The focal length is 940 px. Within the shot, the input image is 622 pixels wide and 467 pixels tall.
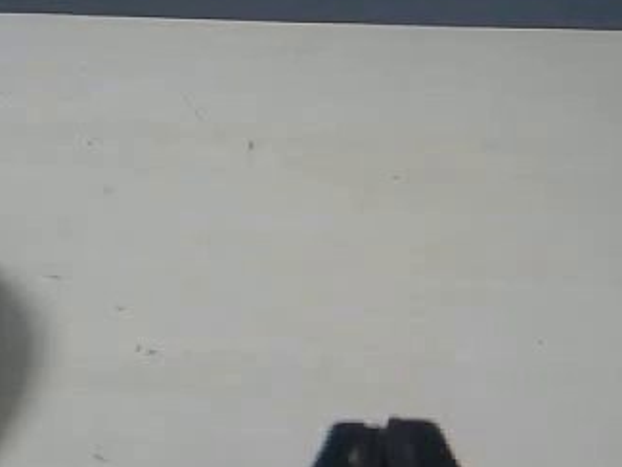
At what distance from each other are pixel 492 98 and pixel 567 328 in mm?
218

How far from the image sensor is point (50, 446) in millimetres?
357

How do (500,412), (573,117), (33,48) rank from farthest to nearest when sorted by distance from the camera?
(33,48) > (573,117) > (500,412)

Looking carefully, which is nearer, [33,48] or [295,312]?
[295,312]

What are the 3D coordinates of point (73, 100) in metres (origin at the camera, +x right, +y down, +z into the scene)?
(-0.142, -0.080, 0.585)

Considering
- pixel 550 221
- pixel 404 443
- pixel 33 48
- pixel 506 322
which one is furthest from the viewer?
pixel 33 48

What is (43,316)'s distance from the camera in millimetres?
419

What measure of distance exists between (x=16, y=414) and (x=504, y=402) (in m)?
0.19

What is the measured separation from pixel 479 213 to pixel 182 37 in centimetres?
28.3

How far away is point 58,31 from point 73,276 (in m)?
0.28

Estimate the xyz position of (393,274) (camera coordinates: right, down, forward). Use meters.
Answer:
(0.038, 0.019, 0.436)

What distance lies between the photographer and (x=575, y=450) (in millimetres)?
346

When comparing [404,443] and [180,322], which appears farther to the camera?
[180,322]

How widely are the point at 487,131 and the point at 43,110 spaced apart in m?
0.26

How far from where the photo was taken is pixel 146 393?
0.38m

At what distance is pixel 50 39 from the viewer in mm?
660

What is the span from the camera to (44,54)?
64.0 centimetres

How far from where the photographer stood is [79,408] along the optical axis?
14.68 inches

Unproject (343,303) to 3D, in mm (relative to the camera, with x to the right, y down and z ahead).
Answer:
(15, 31, 420)

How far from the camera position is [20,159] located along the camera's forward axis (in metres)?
0.53

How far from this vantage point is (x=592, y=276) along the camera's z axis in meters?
0.43

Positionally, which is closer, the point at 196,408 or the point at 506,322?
the point at 196,408

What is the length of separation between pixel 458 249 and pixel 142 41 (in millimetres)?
309
